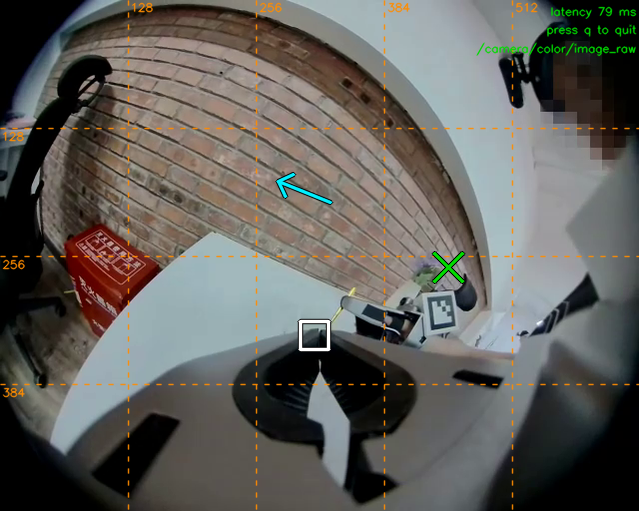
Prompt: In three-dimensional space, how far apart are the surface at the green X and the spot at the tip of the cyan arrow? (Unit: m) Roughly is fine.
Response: 1.10 m

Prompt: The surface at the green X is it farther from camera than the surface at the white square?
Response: Yes

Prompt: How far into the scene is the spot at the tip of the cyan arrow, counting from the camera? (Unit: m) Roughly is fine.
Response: 0.41 m

